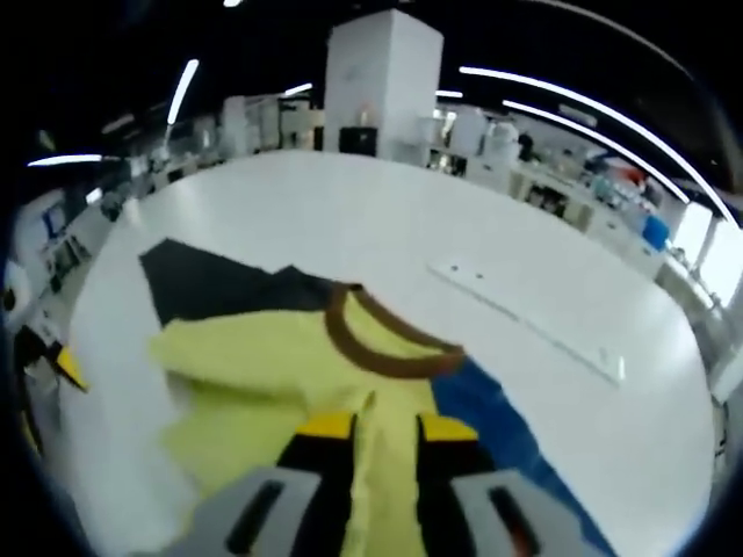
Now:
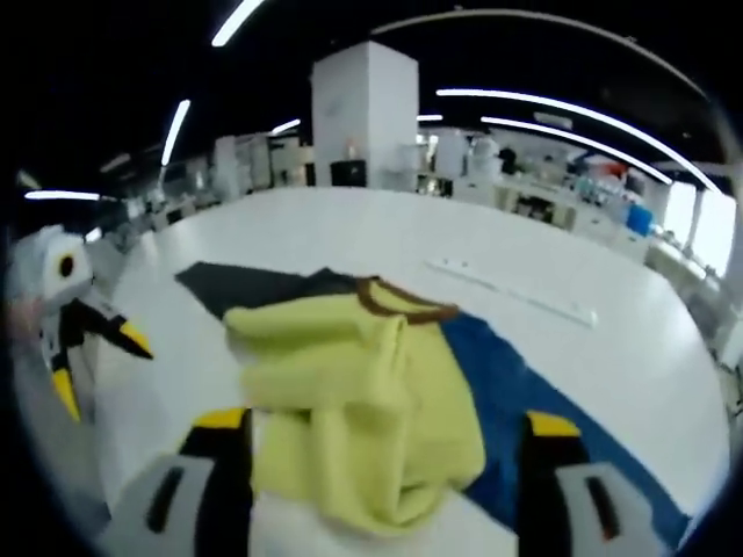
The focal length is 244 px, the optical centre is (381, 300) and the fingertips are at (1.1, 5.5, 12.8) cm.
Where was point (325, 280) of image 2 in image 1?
[290, 284]
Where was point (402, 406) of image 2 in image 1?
[357, 521]
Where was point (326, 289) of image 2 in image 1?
[288, 301]
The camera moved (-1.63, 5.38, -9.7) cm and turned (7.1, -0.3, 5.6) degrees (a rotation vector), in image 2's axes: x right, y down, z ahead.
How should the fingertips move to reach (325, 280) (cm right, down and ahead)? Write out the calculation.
In image 1: (290, 284)
Lens distortion: small
With the camera's turn undone = (290, 284) rotated by (-7.1, 0.3, -5.6) degrees = (292, 323)
Disparity in y = 323 - 280 = 43 px
Pixels from centre = 323 - 300 = 23 px
Depth = (focal length * move down - pixels from centre * move ahead) / disparity = (244 * 5.38 - 23 * (-9.7)) / 43 = (1312.72 - (-223.1)) / 43 = 1535.82 / 43 = 35.7 cm
Right of the camera ≈ -8.3 cm
Down from the camera ≈ -3.0 cm
From the fingertips = (right, down, depth) - fingertips = (-8.3, -3.0, 35.7) - (1.1, 5.5, 12.8) = (-9.4, -8.5, 22.9) cm
Between the fingers? no
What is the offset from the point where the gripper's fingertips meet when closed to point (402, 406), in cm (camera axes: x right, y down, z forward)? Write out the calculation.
In image 1: (357, 521)
Lens distortion: too large to triangulate
Depth by eye ≈ 17.6 cm
Right of the camera ≈ 1.6 cm
Down from the camera ≈ 8.3 cm
From the fingertips = (right, down, depth) - fingertips = (1.6, 8.3, 17.6) - (1.1, 5.5, 12.8) = (0.5, 2.8, 4.8) cm
Between the fingers? no
